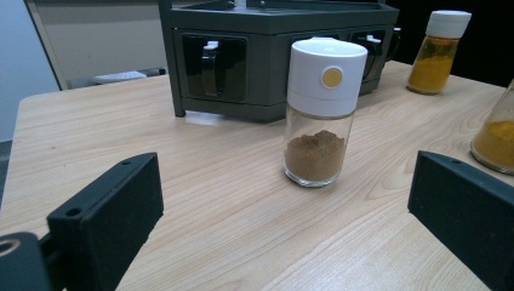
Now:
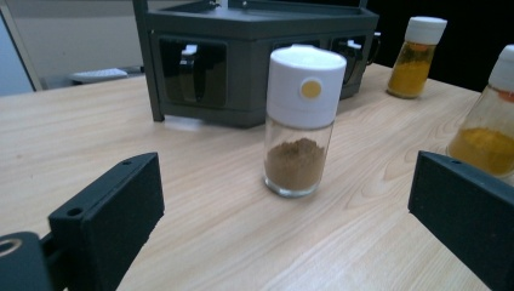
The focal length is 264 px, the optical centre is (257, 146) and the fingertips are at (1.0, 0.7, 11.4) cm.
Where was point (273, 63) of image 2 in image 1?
[294, 53]
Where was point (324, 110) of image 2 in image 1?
[344, 99]
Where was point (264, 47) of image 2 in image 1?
[284, 42]
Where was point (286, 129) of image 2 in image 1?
[307, 118]
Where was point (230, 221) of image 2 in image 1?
[252, 209]
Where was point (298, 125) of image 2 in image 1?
[319, 114]
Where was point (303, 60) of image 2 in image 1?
[324, 49]
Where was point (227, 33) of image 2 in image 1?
[247, 28]
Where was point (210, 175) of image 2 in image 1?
[230, 166]
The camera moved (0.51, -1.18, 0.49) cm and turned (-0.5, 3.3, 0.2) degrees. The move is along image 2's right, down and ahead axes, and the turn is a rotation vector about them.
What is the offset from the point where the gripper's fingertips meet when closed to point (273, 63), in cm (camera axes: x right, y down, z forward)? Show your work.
Same point in image 1: (294, 53)
Lens distortion: small
With the camera's turn undone = (294, 53) rotated by (0.5, -3.3, -0.2) degrees = (278, 51)
Disparity in y = 51 - 63 = -12 px
Pixels from centre = 51 - 146 = -95 px
Depth = (focal length × move down - pixels from centre × move ahead) / disparity = (264 × (-1.18) - (-95) × 0.49) / (-12) = (-311.52 - (-46.55)) / (-12) = -264.97 / (-12) = 22.1 cm
Right of the camera = (x - centre x) × depth / focal length = (273 - 257) × 22.1 / 264 = 1.3 cm
Down from the camera = (y - centre y) × depth / focal length = (63 - 146) × 22.1 / 264 = -6.9 cm
Offset = (right, down, depth) - fingertips = (1.3, -6.9, 22.1) - (1.0, 0.7, 11.4) = (0.3, -7.6, 10.7) cm
Would the fingertips close on that exact spot? no
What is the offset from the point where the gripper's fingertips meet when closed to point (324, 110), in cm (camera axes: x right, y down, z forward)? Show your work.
Same point in image 1: (344, 99)
Lens distortion: small
With the camera's turn undone = (344, 99) rotated by (0.5, -3.3, -0.2) degrees = (327, 97)
Disparity in y = 97 - 110 = -13 px
Pixels from centre = 97 - 146 = -49 px
Depth = (focal length × move down - pixels from centre × move ahead) / disparity = (264 × (-1.18) - (-49) × 0.49) / (-13) = (-311.52 - (-24.01)) / (-13) = -287.51 / (-13) = 22.1 cm
Right of the camera = (x - centre x) × depth / focal length = (324 - 257) × 22.1 / 264 = 5.6 cm
Down from the camera = (y - centre y) × depth / focal length = (110 - 146) × 22.1 / 264 = -3.0 cm
Offset = (right, down, depth) - fingertips = (5.6, -3.0, 22.1) - (1.0, 0.7, 11.4) = (4.6, -3.7, 10.7) cm
Would the fingertips close on that exact spot? no
